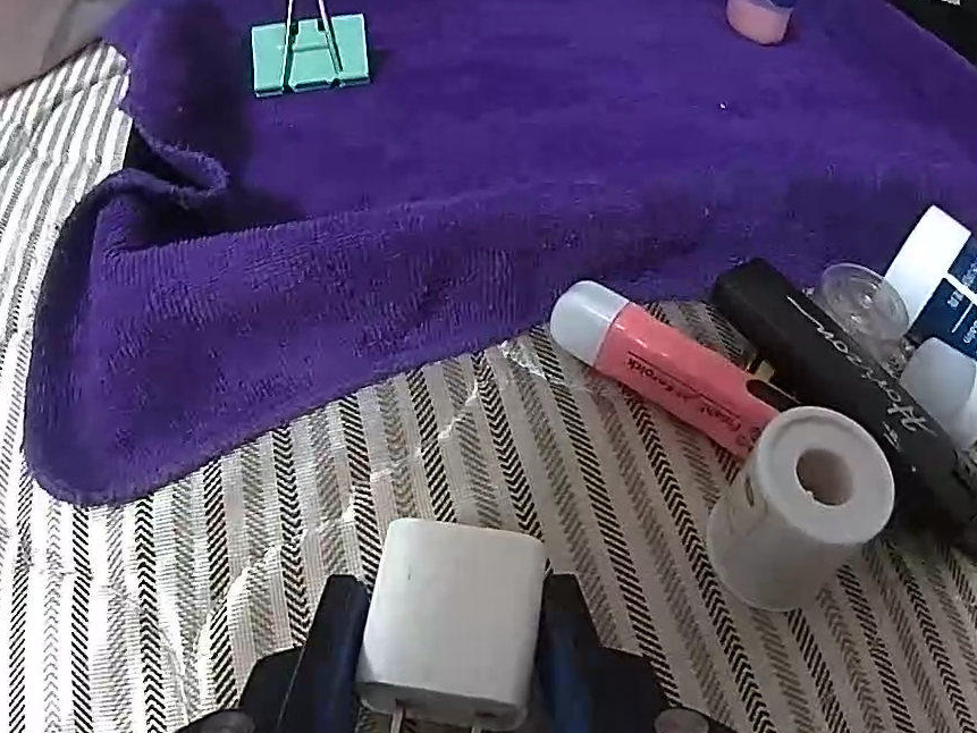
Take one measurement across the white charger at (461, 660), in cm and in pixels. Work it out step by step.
Actual size ≈ 2.5 cm
Opposite edges: (362, 648), (532, 670)
Apparent size = √((532 - 362)² + (670 - 648)²) = 171 px
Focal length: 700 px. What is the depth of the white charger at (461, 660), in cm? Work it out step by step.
Distance from the camera = focal length × actual size / apparent size = 700 × 2.5 / 171 = 10.2 cm
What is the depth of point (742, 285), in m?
0.147
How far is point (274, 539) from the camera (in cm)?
13.5
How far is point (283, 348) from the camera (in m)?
0.142
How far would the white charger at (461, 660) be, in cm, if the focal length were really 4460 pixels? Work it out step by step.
Distance from the camera = focal length × actual size / apparent size = 4460 × 2.5 / 171 = 65.2 cm
